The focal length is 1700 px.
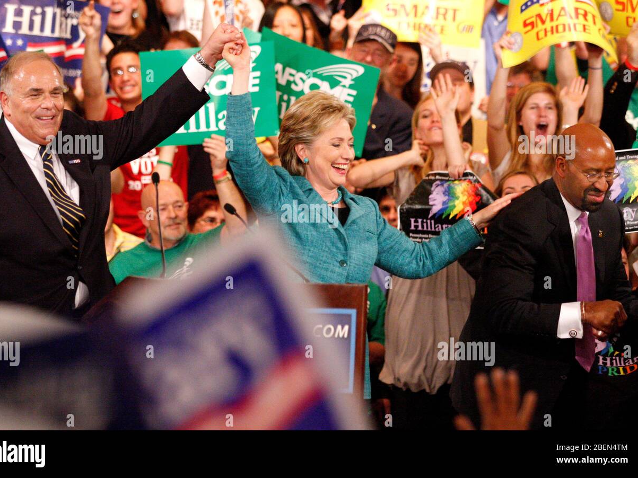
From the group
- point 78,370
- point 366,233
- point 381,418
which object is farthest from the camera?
point 381,418

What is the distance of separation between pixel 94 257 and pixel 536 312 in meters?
1.52

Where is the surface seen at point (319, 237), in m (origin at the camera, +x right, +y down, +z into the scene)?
(0.00, 0.00, 5.63)

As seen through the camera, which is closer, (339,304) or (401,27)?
(339,304)

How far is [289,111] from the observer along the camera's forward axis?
19.1 feet

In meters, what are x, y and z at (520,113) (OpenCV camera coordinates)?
(1.05, -0.66, 8.88)

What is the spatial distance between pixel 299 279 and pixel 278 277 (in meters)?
0.74

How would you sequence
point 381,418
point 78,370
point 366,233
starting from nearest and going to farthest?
point 78,370 → point 366,233 → point 381,418

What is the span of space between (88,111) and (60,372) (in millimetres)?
5090

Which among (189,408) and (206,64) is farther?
(206,64)

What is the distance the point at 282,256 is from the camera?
18.0 ft

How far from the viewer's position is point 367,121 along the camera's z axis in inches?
349

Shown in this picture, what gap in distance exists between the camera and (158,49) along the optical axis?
9745 millimetres

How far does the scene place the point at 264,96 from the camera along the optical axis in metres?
8.62

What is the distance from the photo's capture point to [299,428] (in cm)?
468

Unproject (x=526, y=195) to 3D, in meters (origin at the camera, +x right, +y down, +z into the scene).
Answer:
(0.76, -0.16, 6.24)

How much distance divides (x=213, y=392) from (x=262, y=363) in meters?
0.15

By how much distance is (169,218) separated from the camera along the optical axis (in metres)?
8.78

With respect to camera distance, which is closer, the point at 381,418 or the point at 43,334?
the point at 43,334

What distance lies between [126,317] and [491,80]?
19.3ft

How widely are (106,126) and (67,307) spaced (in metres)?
0.82

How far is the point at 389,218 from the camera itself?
932 cm
